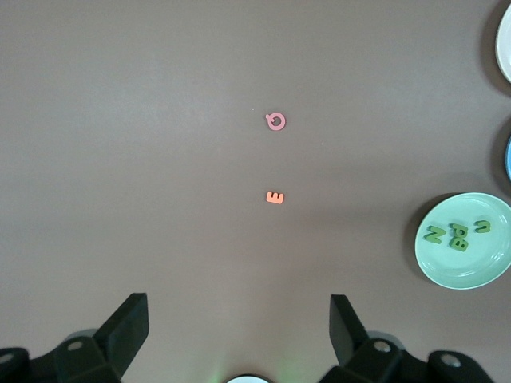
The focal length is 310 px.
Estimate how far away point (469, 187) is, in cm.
59.9
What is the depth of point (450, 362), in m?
0.094
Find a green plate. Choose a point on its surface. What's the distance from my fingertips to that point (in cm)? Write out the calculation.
Where the fingertips would meet: at (238, 311), depth ≈ 16.4 cm
Green plate: at (464, 235), depth ≈ 60.8 cm
Forward = object depth - fingertip depth = 60.8 - 16.4 = 44.4 cm
Right of the fingertips ≈ 41.9 cm
Down from the fingertips ≈ 1.9 cm
Distance = √(forward² + right² + down²) = √(44.4² + 41.9² + 1.9²) = 61.1 cm
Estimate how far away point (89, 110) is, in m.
0.598
